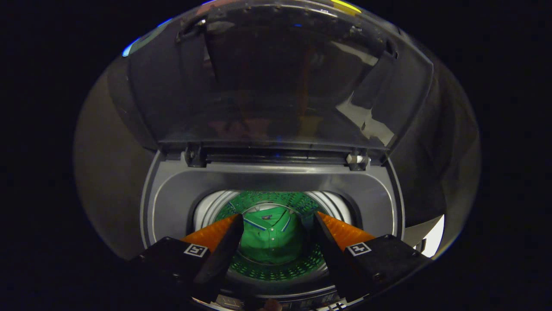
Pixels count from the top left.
Input: By how much does the camera's distance to the spot at (171, 153) exceed its distance to the spot at (347, 236)?
Output: That's about 3.4 inches.
Input: Say which is more distant from the camera: the spot at (346, 240) or the spot at (159, 145).
Output: The spot at (159, 145) is further away.
Input: So how far is the spot at (159, 145) from the spot at (377, 245)?
Output: Estimated: 11.7 inches.
Input: Quick one: depth of the spot at (377, 245)?
Output: The camera is 2.4 inches from the spot at (377, 245).
Input: Estimate the distance between the camera and the spot at (159, 147).
Output: 6.6 inches from the camera.
Input: how far away is the spot at (348, 242) from the camera in this shot
Output: The depth is 3.2 inches.
Input: What is the true 3D distance from the spot at (171, 153) to the spot at (348, 242)?
Output: I'd say 10.4 inches.
Input: Measure the straight-line distance from the spot at (159, 147) to the spot at (347, 236).
Output: They're about 11.1 inches apart.
